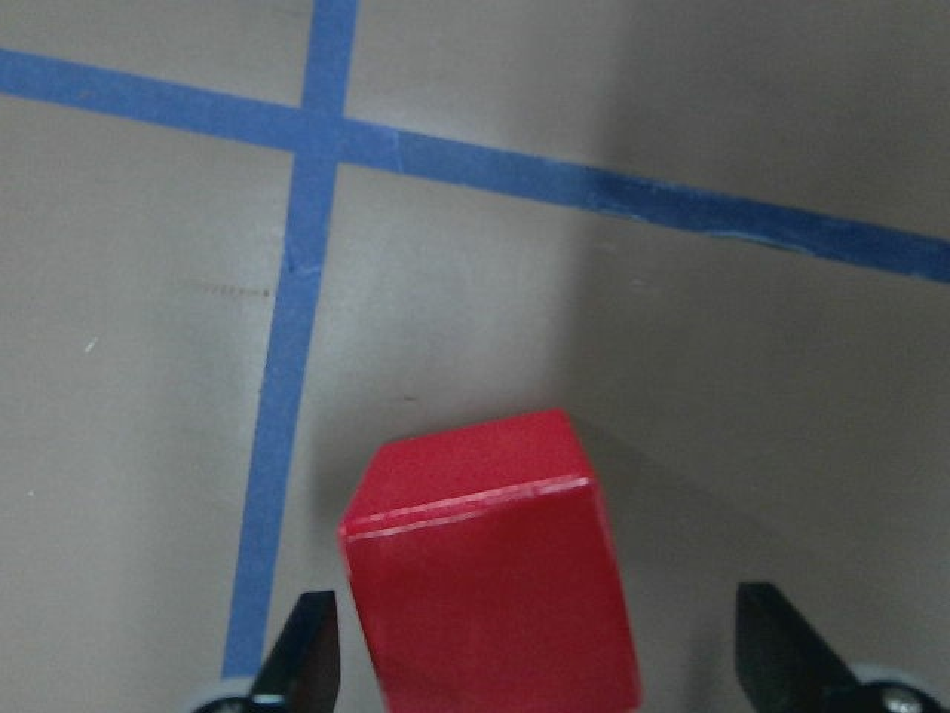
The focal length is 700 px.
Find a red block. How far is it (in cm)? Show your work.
Pixel: (477, 538)
Edges: (358, 608), (613, 555)
Size in pixels = √((613 - 358)² + (608 - 555)²) = 260 px
Real size ≈ 4.6 cm
Depth = focal length × real size / size in pixels = 700 × 4.6 / 260 = 12.4 cm
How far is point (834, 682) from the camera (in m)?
0.10
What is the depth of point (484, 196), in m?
0.16
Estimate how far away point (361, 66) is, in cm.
15.0
